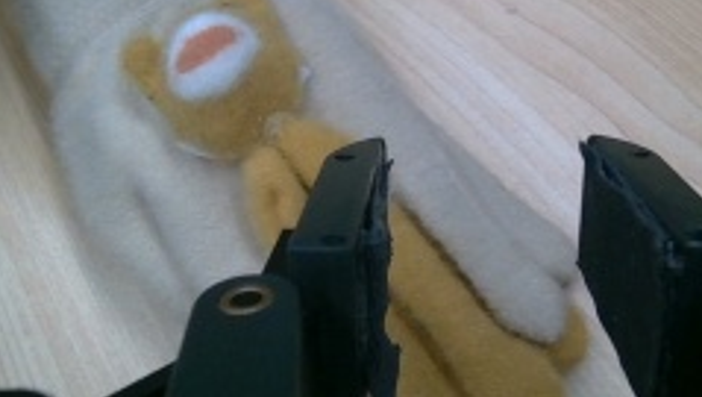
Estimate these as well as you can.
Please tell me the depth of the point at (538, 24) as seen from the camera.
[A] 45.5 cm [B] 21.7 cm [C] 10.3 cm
B
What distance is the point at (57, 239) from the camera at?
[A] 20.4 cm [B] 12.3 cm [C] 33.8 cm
A
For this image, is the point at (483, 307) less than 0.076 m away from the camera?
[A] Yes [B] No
B
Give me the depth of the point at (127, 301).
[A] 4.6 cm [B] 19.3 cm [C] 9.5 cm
B
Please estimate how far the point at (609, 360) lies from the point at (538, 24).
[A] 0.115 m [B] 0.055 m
A
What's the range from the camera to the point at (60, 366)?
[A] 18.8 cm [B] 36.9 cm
A
